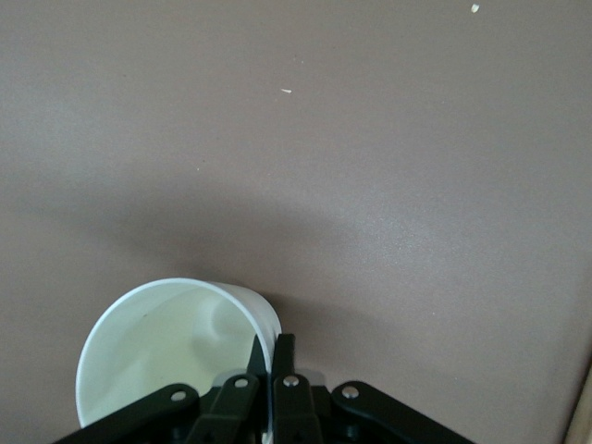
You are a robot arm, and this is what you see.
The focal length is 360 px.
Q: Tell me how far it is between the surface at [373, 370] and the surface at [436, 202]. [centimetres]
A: Approximately 10.8 cm.
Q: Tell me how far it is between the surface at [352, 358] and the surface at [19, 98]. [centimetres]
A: Approximately 26.5 cm.
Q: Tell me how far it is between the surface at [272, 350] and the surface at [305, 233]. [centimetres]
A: Approximately 8.9 cm.
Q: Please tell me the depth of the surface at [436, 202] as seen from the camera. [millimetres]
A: Approximately 215 mm.
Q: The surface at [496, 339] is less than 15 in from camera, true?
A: Yes.
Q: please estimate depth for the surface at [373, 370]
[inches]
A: Approximately 8.4 in.
